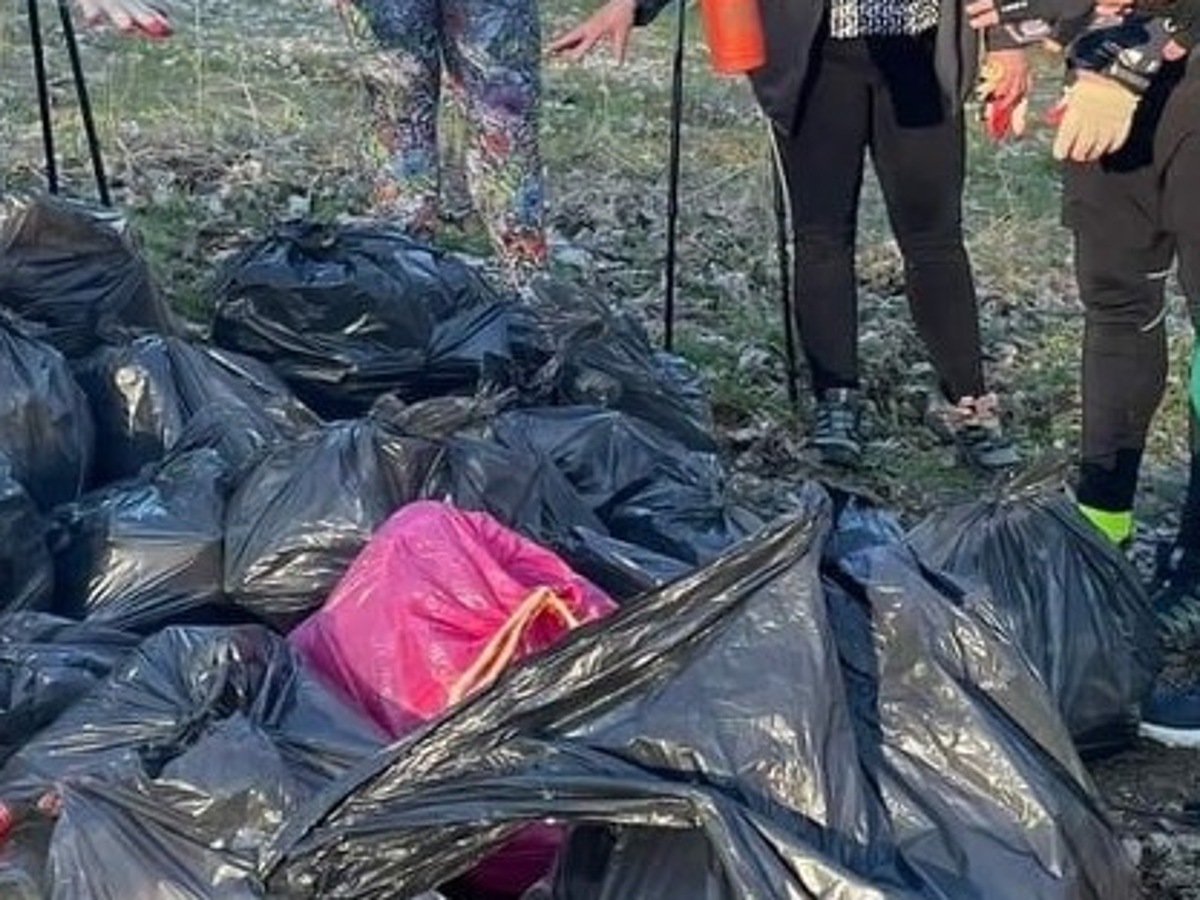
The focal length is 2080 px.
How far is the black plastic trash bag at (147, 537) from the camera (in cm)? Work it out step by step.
Endpoints: (180, 446), (179, 621)
Actual size ≈ 28.8 cm
Size in the image = √((180 - 179)² + (621 - 446)²) = 175 px
Depth = focal length × actual size / size in the image = 2080 × 28.8 / 175 = 342.3 cm
